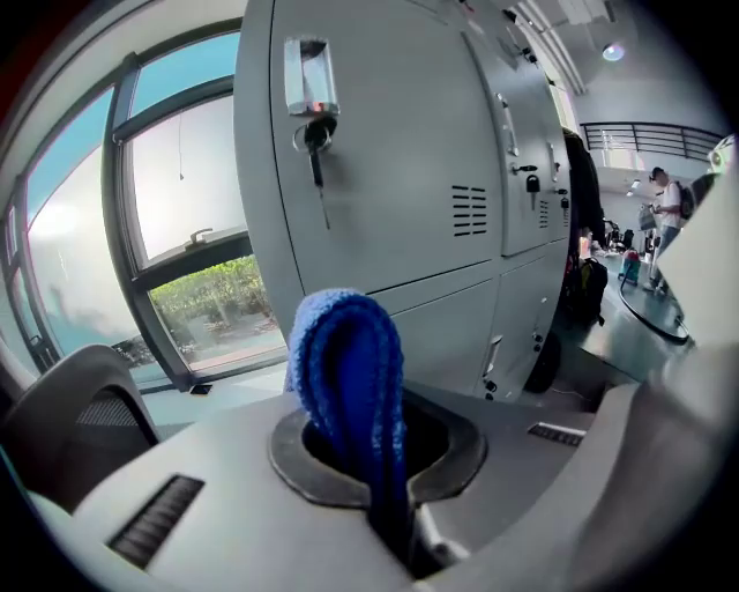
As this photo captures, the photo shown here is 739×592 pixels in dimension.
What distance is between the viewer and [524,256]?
274mm

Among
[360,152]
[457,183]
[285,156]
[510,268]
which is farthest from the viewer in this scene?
[510,268]

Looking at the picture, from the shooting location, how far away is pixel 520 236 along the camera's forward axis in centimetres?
24.3

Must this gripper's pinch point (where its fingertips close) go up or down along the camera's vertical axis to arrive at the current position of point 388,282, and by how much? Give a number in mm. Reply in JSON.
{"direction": "up", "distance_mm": 66}

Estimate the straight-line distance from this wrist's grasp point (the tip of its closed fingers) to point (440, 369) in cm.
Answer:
19.3

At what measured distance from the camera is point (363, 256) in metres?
0.153

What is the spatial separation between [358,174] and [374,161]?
0.067 ft

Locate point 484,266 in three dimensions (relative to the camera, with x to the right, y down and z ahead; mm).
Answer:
(165, -41, 225)

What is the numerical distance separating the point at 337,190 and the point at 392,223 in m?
0.057

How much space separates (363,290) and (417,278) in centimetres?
6.3

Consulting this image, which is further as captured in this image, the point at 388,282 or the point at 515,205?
the point at 515,205

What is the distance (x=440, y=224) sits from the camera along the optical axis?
0.176 m

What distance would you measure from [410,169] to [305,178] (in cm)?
9.8

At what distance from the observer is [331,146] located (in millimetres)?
114

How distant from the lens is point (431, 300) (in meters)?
0.201

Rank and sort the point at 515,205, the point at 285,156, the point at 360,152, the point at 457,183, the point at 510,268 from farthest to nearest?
the point at 510,268, the point at 515,205, the point at 457,183, the point at 360,152, the point at 285,156

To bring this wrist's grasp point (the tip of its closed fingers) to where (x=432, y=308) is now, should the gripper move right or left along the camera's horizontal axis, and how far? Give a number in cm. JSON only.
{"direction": "right", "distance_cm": 6.7}

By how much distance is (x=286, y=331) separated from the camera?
144 millimetres

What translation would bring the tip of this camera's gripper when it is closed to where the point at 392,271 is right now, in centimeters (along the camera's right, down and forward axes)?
(1.3, -7.7, 5.9)

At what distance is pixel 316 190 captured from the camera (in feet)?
0.398

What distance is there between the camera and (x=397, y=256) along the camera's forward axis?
0.167 metres

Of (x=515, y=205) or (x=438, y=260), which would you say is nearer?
(x=438, y=260)

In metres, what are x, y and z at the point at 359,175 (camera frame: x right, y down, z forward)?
(-0.009, -0.101, 0.130)

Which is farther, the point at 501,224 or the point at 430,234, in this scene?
the point at 501,224

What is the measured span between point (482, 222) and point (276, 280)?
250 millimetres

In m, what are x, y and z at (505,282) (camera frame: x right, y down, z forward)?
(0.237, -0.022, 0.263)

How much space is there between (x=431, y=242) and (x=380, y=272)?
2.64 inches
